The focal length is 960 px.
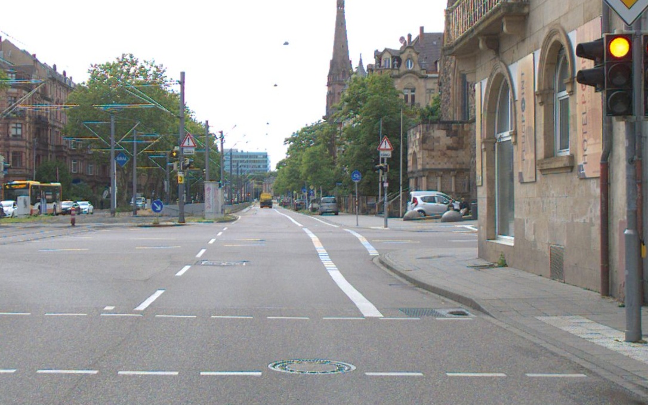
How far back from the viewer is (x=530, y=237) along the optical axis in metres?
17.9

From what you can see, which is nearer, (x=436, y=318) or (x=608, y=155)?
(x=436, y=318)

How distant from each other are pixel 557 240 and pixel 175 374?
32.1 ft

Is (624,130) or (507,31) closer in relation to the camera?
(624,130)

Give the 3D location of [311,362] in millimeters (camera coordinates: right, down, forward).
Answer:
(-116, 1387, 8807)

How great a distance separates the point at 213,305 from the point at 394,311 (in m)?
2.51

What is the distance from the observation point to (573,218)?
15480mm

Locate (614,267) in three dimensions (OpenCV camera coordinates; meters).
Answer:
(4.06, 0.87, 13.70)

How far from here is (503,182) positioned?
69.7 feet

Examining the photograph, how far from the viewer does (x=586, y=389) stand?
24.8 feet

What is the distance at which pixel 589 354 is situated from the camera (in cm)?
939

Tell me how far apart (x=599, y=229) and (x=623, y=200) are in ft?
3.30

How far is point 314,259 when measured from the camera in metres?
24.0

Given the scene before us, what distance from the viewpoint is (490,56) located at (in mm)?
20754

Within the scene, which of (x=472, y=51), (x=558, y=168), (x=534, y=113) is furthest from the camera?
(x=472, y=51)

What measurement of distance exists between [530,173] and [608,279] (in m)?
4.42

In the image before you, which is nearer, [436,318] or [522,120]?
[436,318]

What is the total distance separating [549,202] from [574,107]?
6.55 feet

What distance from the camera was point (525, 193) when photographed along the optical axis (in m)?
18.3

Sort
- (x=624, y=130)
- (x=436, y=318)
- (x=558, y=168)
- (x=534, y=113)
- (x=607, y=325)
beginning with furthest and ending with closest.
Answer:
(x=534, y=113)
(x=558, y=168)
(x=624, y=130)
(x=436, y=318)
(x=607, y=325)

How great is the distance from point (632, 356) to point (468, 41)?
12501mm

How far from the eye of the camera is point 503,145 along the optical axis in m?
21.3

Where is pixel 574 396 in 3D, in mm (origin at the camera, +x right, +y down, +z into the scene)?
(1883, 1396, 7368)
